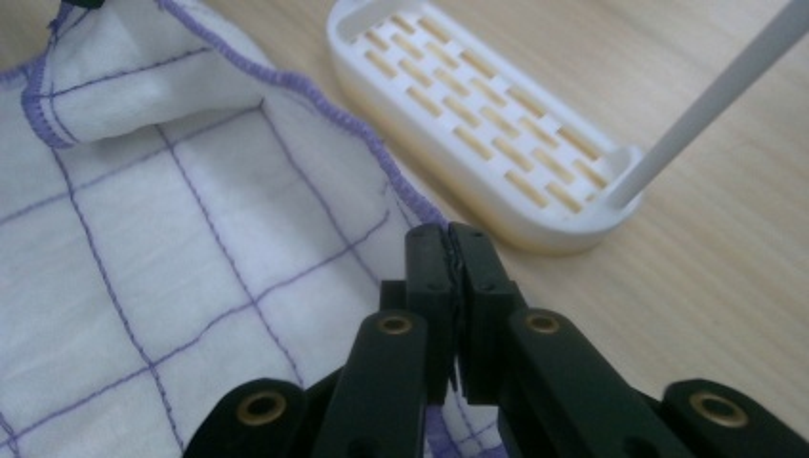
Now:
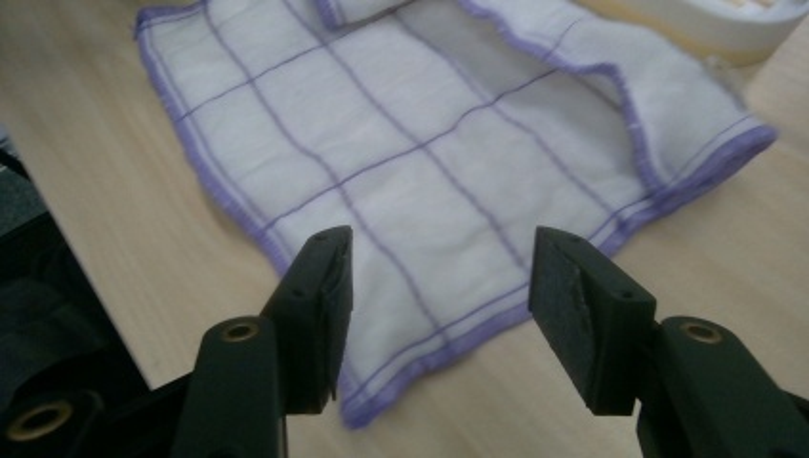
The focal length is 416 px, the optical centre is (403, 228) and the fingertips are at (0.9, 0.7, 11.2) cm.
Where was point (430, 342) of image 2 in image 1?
out of view
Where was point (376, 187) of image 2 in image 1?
[70, 439]
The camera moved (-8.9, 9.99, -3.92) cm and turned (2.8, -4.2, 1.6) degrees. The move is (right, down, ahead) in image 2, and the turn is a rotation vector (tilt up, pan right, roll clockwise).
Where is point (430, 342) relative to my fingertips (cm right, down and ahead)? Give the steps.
In image 1: out of view, so can't triangulate
Depth ≈ 15.4 cm
Right of the camera = (x - centre x) * depth / focal length = (430 - 403) * 15.4 / 416 = 1.0 cm
Down from the camera = (y - centre y) * depth / focal length = (342 - 228) * 15.4 / 416 = 4.2 cm
From the fingertips = (right, down, depth) - fingertips = (1.0, 4.2, 15.4) - (0.9, 0.7, 11.2) = (0.1, 3.5, 4.2) cm
Between the fingers? no
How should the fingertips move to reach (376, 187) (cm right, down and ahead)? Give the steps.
In image 1: (70, 439)
Lens distortion: small
Without the rotation = (70, 439) rotated by (-2.8, 4.2, -1.6) degrees = (116, 462)
Shift in y = 462 - 187 = 275 px
Pixels from centre = 462 - 228 = 234 px
Depth = (focal length * move down - pixels from centre * move ahead) / shift = (416 * 9.99 - 234 * (-3.92)) / 275 = (4155.84 - (-917.28)) / 275 = 5073.12 / 275 = 18.4 cm
Right of the camera = (x - centre x) * depth / focal length = (376 - 403) * 18.4 / 416 = -1.2 cm
Down from the camera = (y - centre y) * depth / focal length = (187 - 228) * 18.4 / 416 = -1.8 cm
From the fingertips = (right, down, depth) - fingertips = (-1.2, -1.8, 18.4) - (0.9, 0.7, 11.2) = (-2.1, -2.5, 7.2) cm
Between the fingers? no
